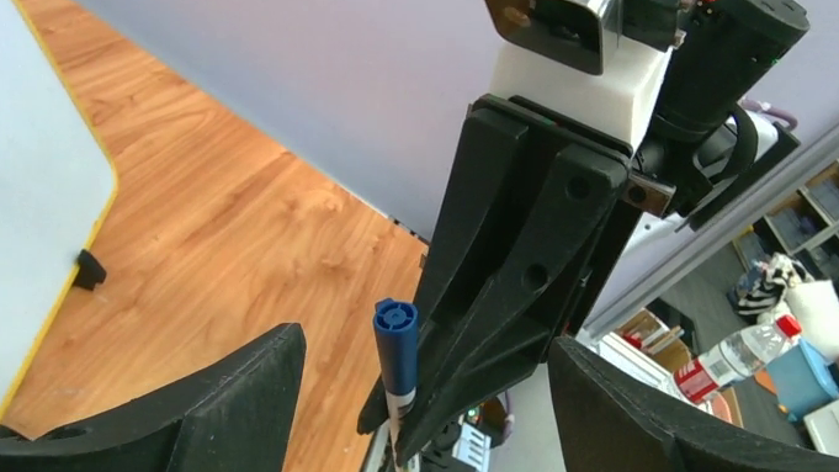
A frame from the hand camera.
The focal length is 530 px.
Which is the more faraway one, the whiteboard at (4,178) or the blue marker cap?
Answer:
the whiteboard
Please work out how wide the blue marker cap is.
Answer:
1.1 centimetres
